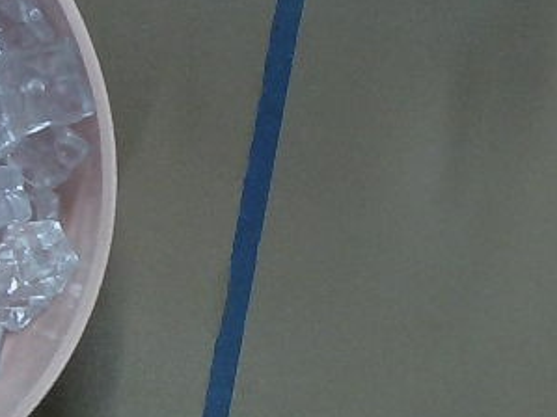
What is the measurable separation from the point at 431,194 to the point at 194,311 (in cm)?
10.1

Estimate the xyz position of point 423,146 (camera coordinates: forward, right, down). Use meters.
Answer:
(0.327, 0.055, -0.024)

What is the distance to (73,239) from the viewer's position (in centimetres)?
27.7

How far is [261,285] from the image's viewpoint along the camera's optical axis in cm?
33.0

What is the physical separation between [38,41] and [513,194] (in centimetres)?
18.3

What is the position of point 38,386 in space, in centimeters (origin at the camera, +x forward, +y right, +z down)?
(23.2, -6.5, 4.8)

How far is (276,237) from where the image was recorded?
0.328 meters

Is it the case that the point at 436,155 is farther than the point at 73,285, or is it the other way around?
the point at 436,155

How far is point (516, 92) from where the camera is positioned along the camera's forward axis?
0.327 meters

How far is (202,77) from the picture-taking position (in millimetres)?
319

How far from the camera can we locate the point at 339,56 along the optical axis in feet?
1.054

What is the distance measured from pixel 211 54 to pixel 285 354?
0.387 feet

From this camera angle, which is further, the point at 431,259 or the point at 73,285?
the point at 431,259

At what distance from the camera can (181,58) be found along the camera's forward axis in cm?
31.8

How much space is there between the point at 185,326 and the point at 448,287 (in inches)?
4.04

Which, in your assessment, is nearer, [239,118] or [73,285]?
[73,285]

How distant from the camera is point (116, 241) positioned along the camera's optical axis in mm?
324

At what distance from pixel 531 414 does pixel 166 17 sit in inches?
8.23

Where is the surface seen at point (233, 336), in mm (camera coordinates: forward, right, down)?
(332, -17, 49)

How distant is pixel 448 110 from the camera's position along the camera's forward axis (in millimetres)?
326

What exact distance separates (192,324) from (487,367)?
11.7cm
